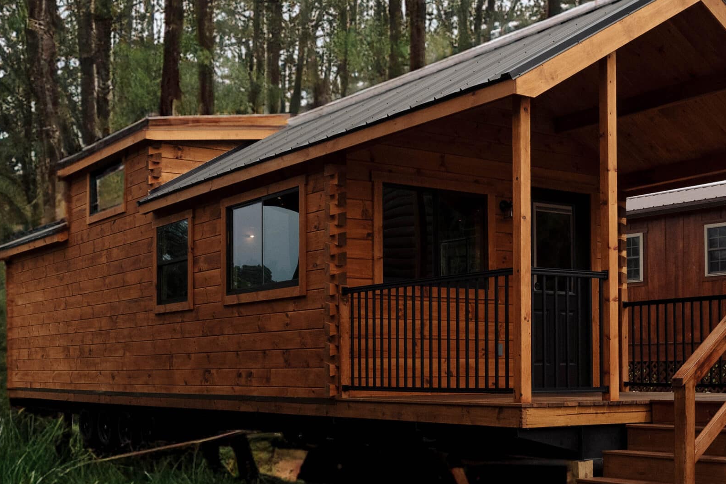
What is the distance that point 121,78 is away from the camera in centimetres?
2008

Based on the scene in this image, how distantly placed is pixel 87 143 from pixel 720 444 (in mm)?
16936

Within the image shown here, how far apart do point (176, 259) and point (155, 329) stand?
3.25 feet

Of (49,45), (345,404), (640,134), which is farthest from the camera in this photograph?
(49,45)

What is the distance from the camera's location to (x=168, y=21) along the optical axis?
17803 mm

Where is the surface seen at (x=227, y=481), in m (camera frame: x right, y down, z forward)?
(-1.08, 1.90, 8.29)

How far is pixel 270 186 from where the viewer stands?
32.9 feet

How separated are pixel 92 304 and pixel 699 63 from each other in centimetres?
840

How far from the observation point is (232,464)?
1405cm

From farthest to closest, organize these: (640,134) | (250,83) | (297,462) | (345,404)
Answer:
1. (250,83)
2. (297,462)
3. (640,134)
4. (345,404)

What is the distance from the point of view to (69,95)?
3000 centimetres

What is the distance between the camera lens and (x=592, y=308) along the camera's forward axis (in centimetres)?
807

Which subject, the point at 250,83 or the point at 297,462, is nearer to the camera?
the point at 297,462

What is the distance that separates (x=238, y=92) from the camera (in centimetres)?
3348

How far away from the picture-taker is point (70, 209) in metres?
14.7

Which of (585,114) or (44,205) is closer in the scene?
(585,114)

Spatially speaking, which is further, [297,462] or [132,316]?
[297,462]

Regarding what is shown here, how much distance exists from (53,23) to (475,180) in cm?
1371

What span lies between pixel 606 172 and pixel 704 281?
9281mm

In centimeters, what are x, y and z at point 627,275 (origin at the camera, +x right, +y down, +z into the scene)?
(422, 53, 1649)

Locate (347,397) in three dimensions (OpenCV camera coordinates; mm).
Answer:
(-131, 1321, 8834)

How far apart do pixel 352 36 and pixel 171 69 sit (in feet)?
20.9

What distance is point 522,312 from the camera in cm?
698
